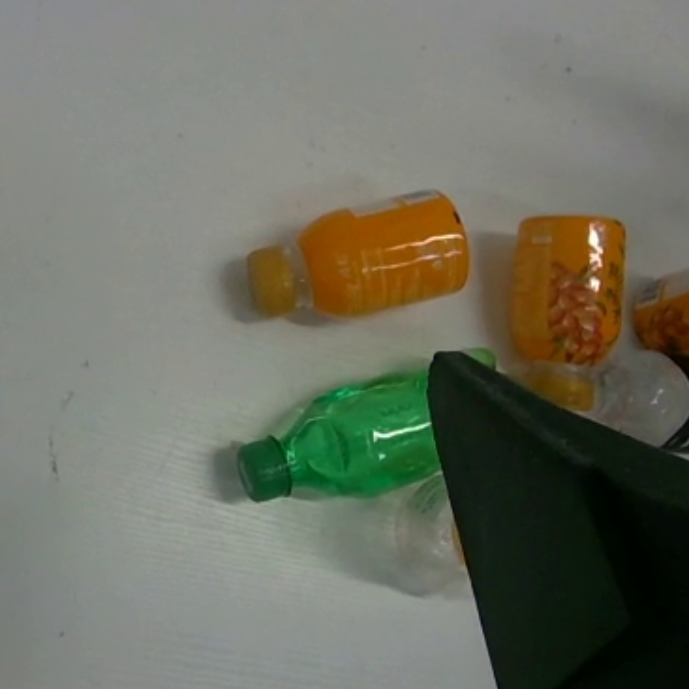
Prompt: With respect to the picture, does the green bottle at pixel (363, 438) head down or up to reach the orange bottle at pixel (374, 254)? Return JSON.
Response: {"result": "up"}

Prompt: if the fingers only open to 10 cm, is the orange bottle at pixel (374, 254) too wide for them? Return JSON.
Response: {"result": false}

